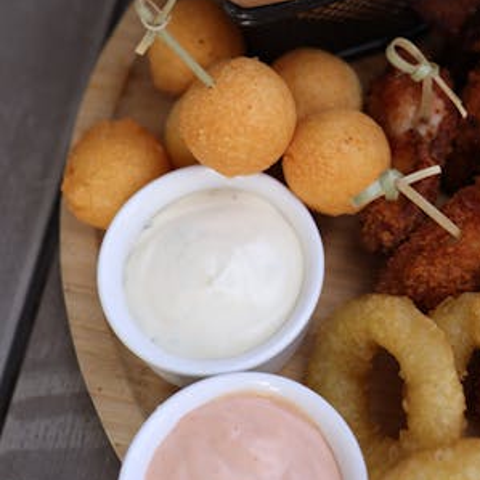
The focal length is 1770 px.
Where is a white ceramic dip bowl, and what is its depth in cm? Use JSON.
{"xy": [211, 272], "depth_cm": 49.0}
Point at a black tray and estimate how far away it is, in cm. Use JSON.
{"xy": [352, 10], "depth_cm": 54.5}
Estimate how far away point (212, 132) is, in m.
0.501
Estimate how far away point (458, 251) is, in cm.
50.9
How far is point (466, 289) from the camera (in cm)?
51.4
